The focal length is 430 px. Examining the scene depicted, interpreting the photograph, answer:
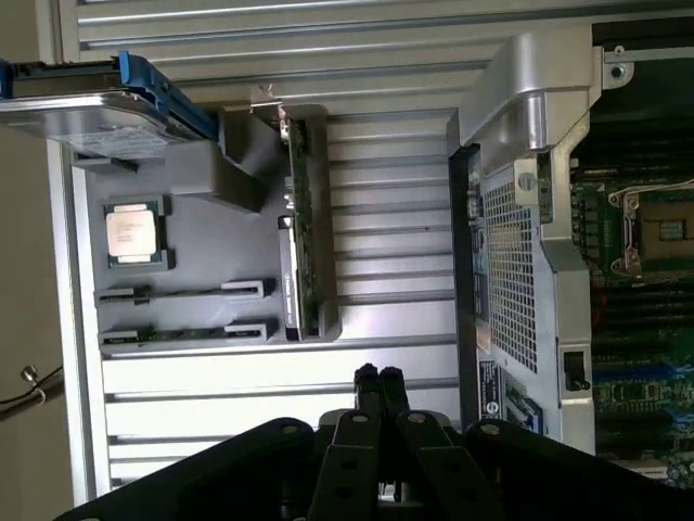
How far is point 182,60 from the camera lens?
1.237ft

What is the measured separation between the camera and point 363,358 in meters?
0.379

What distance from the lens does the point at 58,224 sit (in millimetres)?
385

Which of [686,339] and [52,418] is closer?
[686,339]

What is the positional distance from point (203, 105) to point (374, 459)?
1.202 feet

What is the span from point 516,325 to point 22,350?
150.9 centimetres

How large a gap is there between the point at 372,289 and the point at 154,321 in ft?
0.642

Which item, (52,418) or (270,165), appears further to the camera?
(52,418)

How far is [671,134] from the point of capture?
34.7 cm

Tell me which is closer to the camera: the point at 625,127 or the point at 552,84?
the point at 552,84

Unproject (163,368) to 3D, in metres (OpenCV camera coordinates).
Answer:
(-0.167, 0.094, 0.387)

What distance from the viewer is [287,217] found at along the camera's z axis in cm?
29.9

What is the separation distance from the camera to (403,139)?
36.7 cm

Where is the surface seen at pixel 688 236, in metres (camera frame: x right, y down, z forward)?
(0.282, -0.024, 0.349)

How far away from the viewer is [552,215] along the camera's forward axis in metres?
0.223

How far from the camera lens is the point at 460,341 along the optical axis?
36.1 cm

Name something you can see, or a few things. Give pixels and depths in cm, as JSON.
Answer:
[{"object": "taller green card", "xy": [306, 228], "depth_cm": 32.4}, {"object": "loose processor", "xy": [135, 232], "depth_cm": 36.3}, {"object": "grey parts tray", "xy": [207, 175], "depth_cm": 23.2}]

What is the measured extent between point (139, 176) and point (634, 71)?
14.51 inches
